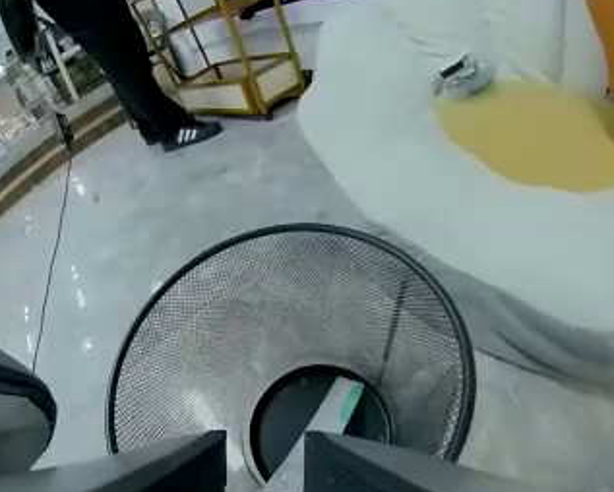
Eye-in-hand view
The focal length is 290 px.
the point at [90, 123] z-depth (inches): 73.7
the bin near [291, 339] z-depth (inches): 17.4
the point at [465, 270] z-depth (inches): 12.8
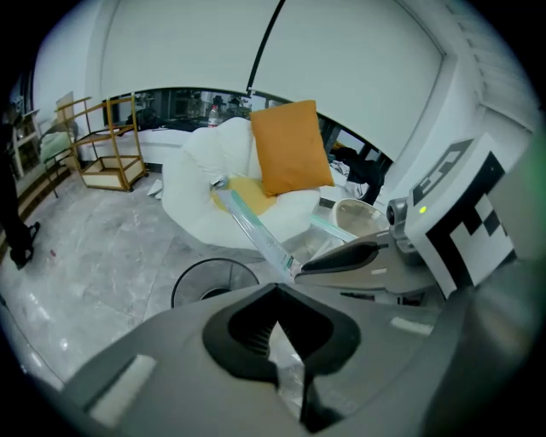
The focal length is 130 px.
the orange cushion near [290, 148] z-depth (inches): 23.6
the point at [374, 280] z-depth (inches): 2.8
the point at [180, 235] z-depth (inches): 19.8
